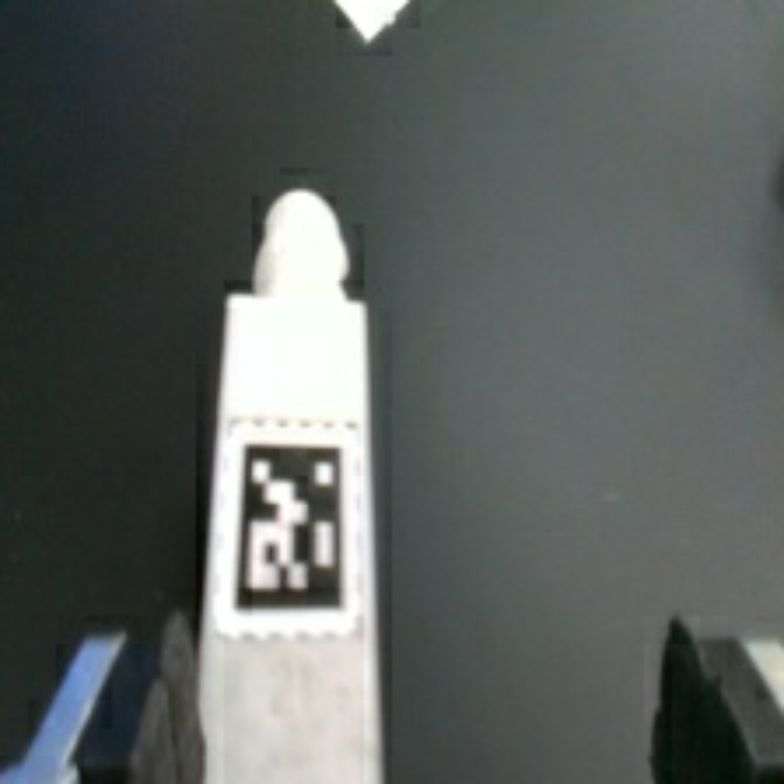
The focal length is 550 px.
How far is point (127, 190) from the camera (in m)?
0.17
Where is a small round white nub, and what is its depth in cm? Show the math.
Pixel: (302, 250)
Edges: (264, 243), (341, 243)
Apparent span = 341 - 264 = 77 px
Physical span ~ 1.9 cm
Distance from the camera = focal length * physical span / apparent span = 550 * 1.9 / 77 = 13.6 cm
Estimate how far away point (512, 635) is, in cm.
13.5
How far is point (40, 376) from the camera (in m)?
0.14
